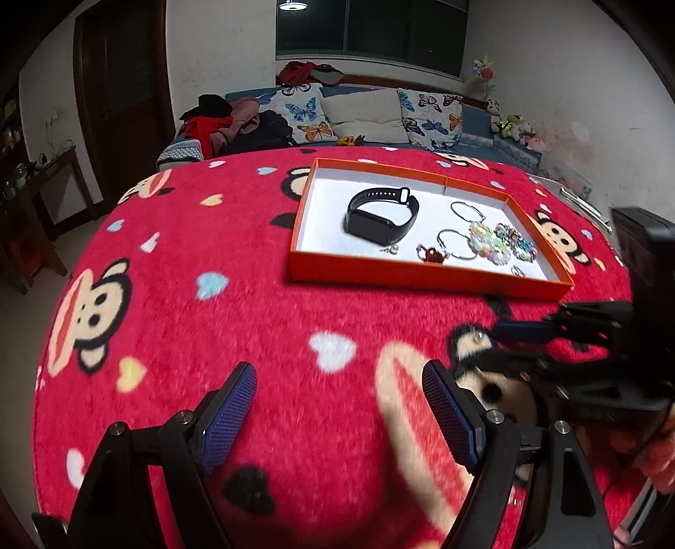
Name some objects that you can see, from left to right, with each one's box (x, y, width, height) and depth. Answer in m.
blue sofa: [225, 85, 317, 90], 1.773 m
butterfly print pillow: [267, 83, 71, 61], 1.335 m
beige cushion: [321, 89, 87, 55], 1.474 m
black smart watch: [345, 187, 74, 59], 0.236 m
butterfly print pillow: [398, 89, 65, 60], 1.531 m
stuffed toy: [486, 98, 16, 35], 1.638 m
stuffed toy: [500, 114, 22, 25], 1.570 m
stuffed toy: [524, 135, 25, 18], 1.400 m

